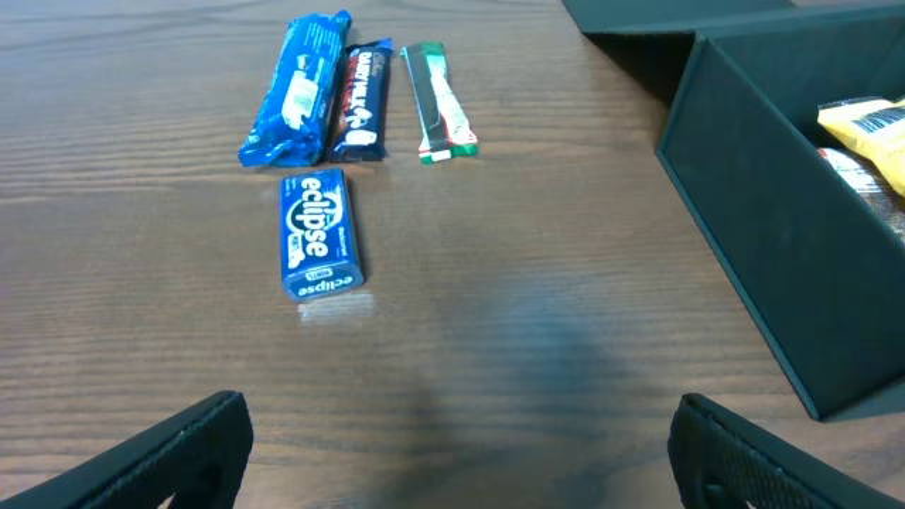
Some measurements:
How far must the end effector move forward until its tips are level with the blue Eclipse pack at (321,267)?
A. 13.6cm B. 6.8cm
A

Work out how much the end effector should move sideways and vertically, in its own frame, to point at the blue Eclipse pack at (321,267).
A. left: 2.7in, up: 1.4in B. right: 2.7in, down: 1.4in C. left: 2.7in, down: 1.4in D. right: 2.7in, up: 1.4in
C

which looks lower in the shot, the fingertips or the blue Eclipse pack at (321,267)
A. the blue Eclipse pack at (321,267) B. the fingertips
B

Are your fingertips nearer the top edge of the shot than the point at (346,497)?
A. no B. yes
B

